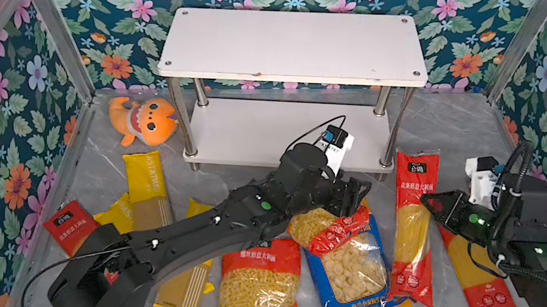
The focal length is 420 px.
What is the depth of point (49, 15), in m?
1.04
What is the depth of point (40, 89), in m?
1.05
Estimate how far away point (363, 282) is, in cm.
84.6
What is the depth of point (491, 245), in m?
0.63
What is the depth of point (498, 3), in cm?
104.5
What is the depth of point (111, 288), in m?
0.45
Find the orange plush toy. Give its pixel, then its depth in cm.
(154, 121), 105.8 cm
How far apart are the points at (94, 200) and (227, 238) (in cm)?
57.8
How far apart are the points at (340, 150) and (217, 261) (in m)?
0.40
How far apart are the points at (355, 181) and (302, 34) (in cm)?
32.5
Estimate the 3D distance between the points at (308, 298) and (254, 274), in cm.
12.2
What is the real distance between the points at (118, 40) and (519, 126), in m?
1.11
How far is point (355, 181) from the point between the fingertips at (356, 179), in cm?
9.1
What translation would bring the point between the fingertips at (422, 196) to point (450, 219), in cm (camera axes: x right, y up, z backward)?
0.8, -2.2, 10.6
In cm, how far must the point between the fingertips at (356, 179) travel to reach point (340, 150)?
11.3
